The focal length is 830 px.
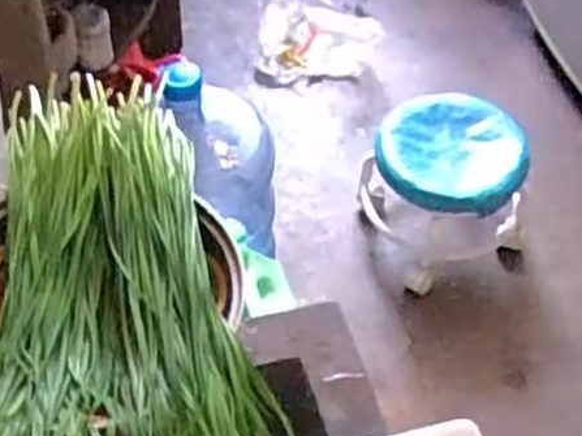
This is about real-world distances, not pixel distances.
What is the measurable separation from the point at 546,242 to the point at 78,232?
1039mm

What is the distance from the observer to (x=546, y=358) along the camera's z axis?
147.4 cm

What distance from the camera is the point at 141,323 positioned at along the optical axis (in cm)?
78.0

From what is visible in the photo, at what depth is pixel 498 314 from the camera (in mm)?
1516

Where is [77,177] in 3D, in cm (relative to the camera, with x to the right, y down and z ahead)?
(-22.4, -4.2, 86.7)

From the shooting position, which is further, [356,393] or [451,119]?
[451,119]

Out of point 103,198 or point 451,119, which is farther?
point 451,119

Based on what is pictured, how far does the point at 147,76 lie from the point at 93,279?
868 millimetres

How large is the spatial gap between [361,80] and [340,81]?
48 millimetres

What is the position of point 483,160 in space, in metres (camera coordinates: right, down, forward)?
(0.332, -0.097, 1.472)

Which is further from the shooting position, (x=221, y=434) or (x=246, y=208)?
(x=246, y=208)

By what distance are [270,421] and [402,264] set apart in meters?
0.872

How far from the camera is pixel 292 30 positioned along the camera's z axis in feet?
6.498

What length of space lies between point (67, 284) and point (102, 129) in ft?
0.602

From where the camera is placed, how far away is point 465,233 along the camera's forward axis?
1.567m

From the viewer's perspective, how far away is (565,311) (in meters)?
1.535

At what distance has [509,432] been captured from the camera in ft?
4.556

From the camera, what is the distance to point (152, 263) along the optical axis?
80.8 centimetres

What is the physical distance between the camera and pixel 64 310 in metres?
0.801

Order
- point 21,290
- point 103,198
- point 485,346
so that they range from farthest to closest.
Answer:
point 485,346
point 103,198
point 21,290

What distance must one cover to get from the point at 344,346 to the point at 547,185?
84.3cm

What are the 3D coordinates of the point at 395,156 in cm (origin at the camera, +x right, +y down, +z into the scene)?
(17.9, -10.4, 146.0)

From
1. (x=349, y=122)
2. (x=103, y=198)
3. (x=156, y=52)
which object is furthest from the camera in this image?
(x=349, y=122)
